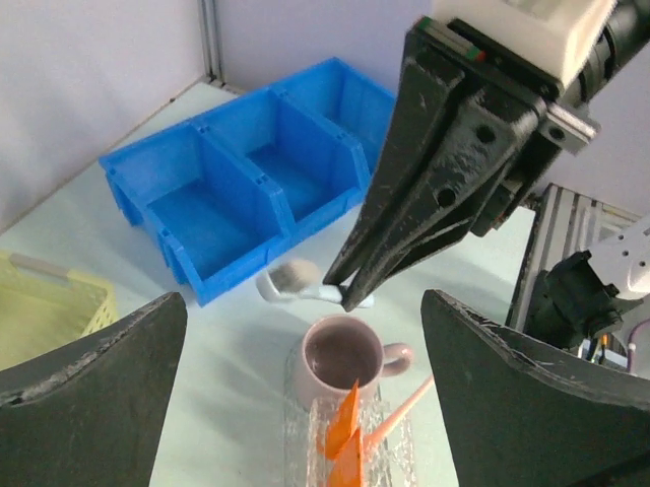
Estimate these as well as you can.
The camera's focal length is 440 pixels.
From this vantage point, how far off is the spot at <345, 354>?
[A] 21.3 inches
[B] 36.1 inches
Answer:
A
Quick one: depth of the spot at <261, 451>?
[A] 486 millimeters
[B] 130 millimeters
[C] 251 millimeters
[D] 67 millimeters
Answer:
A
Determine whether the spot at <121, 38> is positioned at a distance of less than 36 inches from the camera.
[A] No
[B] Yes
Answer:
B
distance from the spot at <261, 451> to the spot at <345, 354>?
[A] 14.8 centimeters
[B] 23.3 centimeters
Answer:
A
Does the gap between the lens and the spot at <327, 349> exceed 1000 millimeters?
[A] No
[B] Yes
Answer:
A
